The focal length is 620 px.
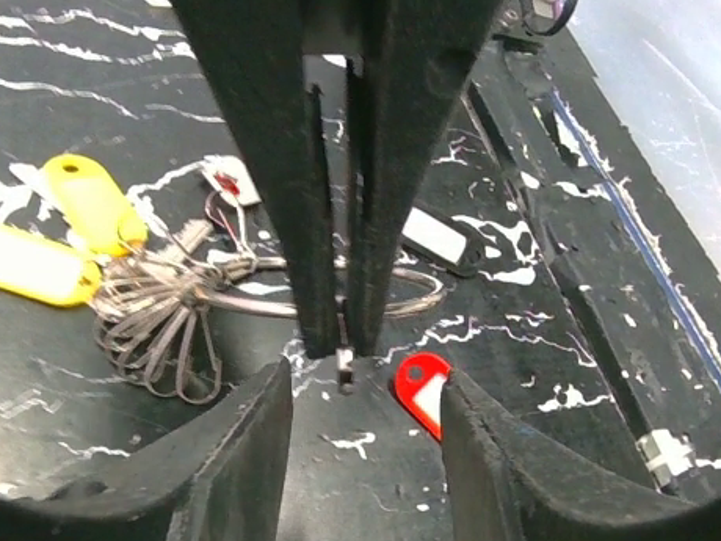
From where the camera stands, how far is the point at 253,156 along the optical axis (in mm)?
115

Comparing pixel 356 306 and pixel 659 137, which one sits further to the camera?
pixel 659 137

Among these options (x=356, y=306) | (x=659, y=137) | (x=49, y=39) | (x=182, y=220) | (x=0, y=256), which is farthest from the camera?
(x=659, y=137)

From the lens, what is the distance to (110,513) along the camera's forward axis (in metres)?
0.06

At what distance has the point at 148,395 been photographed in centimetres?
19.2

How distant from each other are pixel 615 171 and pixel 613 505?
358mm

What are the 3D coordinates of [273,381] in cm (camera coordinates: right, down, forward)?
(-1.9, 2.4, 13.4)

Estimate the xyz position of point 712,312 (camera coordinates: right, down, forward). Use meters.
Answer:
(0.198, 0.024, 0.341)

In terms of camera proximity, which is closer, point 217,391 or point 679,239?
point 217,391

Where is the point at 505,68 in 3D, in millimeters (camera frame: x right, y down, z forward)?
(97, -134, 414)

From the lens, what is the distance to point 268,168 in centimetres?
11.7

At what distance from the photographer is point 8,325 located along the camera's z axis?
0.617ft

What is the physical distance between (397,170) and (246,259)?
0.13m

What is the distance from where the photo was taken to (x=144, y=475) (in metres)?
0.08

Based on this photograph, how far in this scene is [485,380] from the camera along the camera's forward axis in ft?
0.82

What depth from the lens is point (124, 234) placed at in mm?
222

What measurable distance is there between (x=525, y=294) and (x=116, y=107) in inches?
7.79

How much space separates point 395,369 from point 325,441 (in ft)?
0.14

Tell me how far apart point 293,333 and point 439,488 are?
0.08 m

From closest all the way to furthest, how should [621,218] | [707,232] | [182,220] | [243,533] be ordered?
[243,533] → [182,220] → [621,218] → [707,232]

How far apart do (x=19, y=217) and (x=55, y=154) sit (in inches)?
1.30

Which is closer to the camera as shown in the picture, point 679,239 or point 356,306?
point 356,306

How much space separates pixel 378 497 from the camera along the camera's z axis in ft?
0.66
